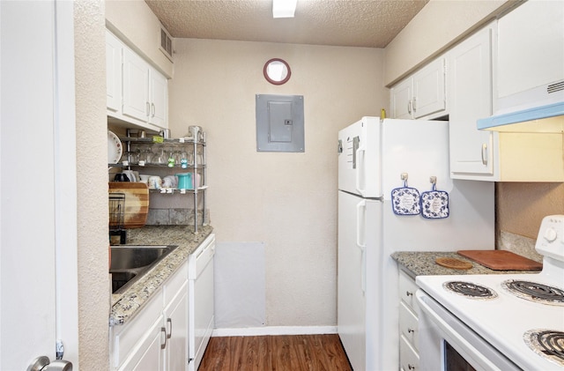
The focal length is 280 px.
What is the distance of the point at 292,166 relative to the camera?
2516 millimetres

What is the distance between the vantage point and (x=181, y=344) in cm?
163

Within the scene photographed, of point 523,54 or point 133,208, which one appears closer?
point 523,54

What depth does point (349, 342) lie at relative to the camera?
208cm

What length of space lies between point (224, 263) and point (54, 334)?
1928mm

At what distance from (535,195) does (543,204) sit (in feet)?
0.22

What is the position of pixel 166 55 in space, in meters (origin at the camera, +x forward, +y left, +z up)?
(2.25, 0.93, 1.05)

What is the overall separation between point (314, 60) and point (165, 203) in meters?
1.84

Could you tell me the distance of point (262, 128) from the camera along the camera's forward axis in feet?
8.16

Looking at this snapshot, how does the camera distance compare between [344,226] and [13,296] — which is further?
[344,226]

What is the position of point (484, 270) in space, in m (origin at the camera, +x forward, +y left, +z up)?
(1.42, -1.03, -0.44)

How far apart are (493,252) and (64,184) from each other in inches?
81.9

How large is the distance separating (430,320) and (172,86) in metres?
2.48

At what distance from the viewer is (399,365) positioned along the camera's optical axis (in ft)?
5.48

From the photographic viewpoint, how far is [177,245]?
5.85 feet

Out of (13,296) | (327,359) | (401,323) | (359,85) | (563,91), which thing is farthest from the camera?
(359,85)

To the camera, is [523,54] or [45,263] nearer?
[45,263]

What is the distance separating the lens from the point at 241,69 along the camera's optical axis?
2.46m

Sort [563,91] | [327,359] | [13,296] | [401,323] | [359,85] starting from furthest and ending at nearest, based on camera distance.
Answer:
[359,85]
[327,359]
[401,323]
[563,91]
[13,296]

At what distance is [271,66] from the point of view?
251cm

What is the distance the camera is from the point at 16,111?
51 centimetres

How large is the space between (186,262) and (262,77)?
167cm

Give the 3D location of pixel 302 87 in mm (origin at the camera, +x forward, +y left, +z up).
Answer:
(2512, -186, 881)
